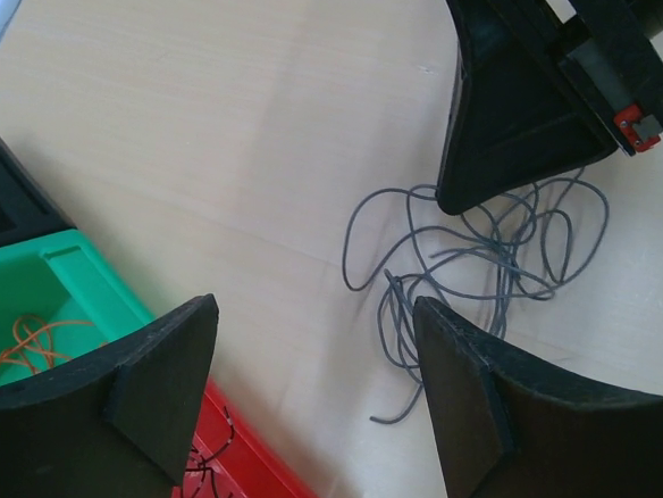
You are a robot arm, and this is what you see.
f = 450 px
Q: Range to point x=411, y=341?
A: Roughly 249 mm from the viewpoint.
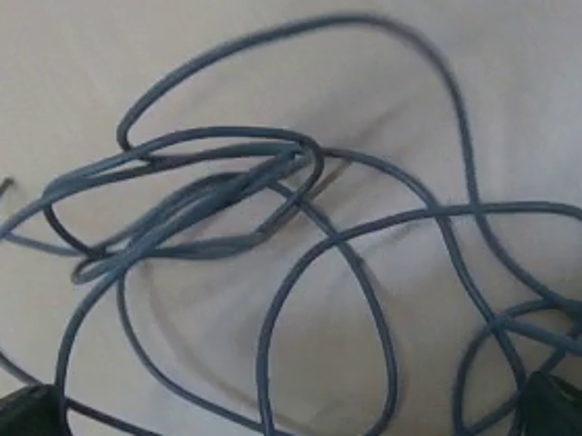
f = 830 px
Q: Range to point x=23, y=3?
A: Roughly 210 mm from the viewpoint.
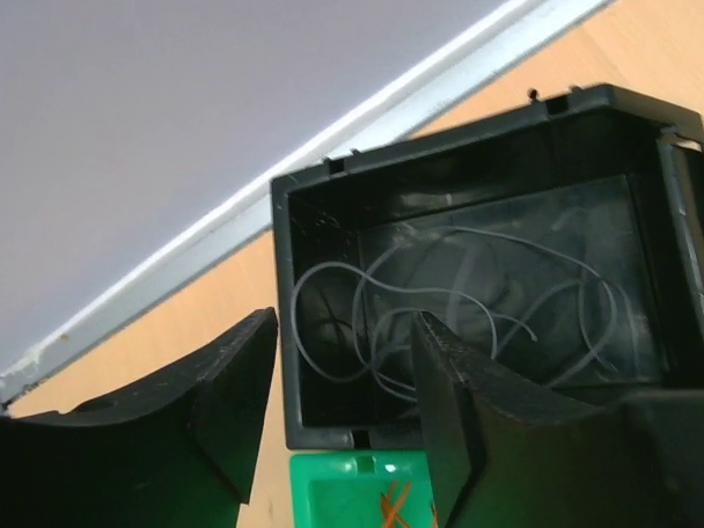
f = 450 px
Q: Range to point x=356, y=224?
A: Roughly 252 mm from the viewpoint.
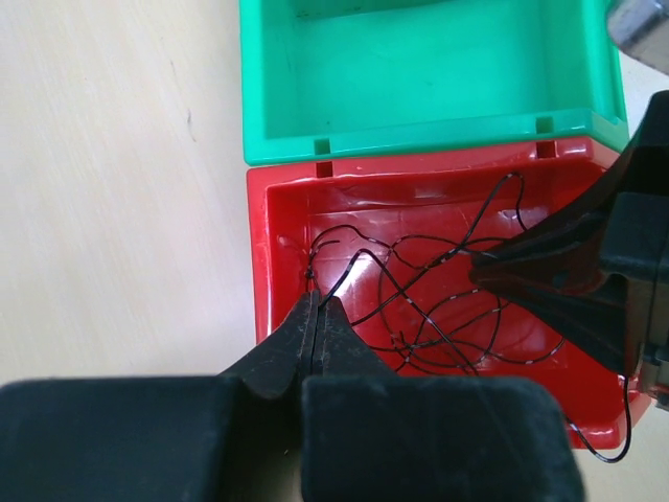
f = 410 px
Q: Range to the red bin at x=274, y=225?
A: Roughly 180 mm from the viewpoint.
